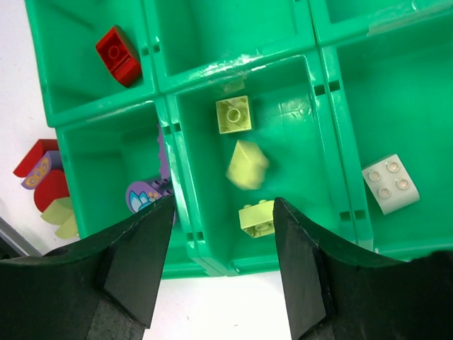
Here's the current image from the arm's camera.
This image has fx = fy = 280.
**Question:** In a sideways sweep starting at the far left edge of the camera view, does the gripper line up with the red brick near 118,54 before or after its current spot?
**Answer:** before

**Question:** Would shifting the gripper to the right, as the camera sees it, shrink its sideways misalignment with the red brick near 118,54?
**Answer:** no

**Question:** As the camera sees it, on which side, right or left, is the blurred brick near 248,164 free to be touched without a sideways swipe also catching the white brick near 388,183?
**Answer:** left

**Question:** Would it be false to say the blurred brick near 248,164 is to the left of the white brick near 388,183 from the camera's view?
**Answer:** no

